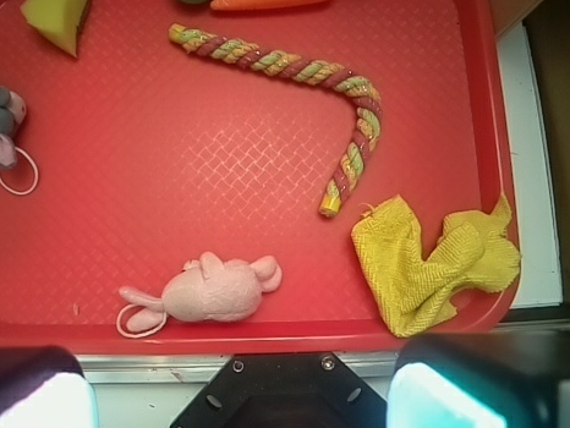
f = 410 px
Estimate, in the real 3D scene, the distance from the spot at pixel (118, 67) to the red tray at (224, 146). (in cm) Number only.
11.3
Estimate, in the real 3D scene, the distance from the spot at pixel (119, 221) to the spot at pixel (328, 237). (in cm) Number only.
16.5
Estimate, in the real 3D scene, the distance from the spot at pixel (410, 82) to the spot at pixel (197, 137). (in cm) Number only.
18.0
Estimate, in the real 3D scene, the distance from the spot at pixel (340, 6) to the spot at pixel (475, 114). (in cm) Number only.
14.3
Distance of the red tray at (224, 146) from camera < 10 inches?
No
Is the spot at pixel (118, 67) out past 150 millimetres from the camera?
Yes
